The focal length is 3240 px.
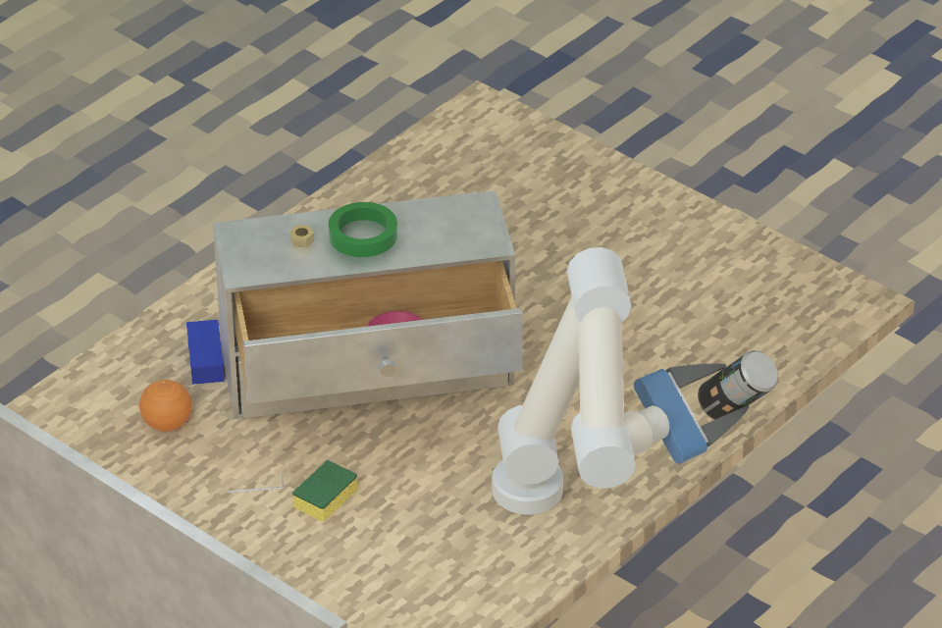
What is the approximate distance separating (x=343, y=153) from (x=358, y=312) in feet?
6.019

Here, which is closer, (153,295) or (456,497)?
(456,497)

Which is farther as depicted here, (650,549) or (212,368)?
(650,549)

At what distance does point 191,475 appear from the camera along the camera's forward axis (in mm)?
4929

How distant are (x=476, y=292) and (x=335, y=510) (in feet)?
1.357

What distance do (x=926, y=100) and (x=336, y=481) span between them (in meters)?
2.468

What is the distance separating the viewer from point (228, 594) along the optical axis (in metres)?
4.376

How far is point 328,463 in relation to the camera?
4.900m

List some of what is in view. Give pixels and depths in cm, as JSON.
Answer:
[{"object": "block", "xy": [205, 351], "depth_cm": 509.6}, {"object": "can", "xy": [738, 385], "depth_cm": 475.5}]

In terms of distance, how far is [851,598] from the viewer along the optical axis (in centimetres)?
578.3

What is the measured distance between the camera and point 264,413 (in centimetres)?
501.4

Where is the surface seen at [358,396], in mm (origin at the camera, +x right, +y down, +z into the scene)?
(-174, 129, 5027)

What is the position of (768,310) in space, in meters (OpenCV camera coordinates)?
(0.480, -0.006, 5.222)

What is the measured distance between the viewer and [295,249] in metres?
4.928

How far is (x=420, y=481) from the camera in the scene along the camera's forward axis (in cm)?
491.7

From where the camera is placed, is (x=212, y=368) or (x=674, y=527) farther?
(x=674, y=527)

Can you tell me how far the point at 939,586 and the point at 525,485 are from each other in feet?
4.079

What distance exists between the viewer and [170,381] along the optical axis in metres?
4.987
